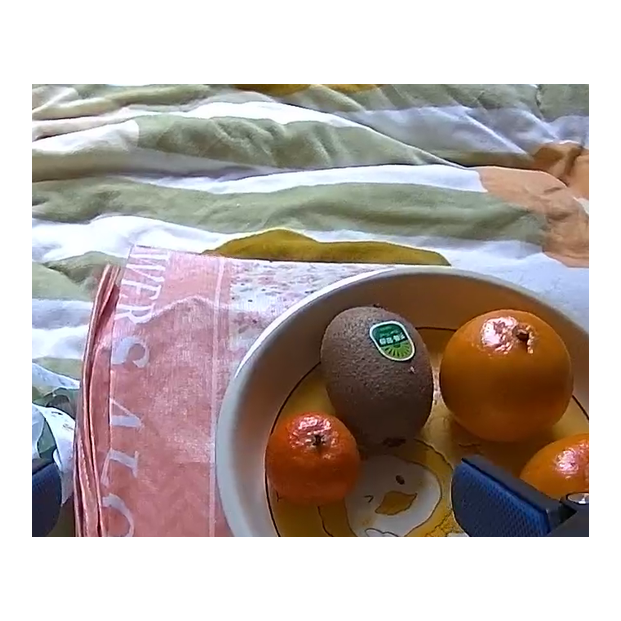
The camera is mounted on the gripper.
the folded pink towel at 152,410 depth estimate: 282 mm.
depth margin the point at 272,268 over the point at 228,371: 87 mm.
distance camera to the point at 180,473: 261 mm.
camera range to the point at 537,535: 99 mm.
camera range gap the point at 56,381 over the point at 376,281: 199 mm.
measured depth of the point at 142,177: 720 mm.
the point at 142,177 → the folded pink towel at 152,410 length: 504 mm.
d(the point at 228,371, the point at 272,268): 105 mm.
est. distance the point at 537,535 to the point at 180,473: 193 mm.
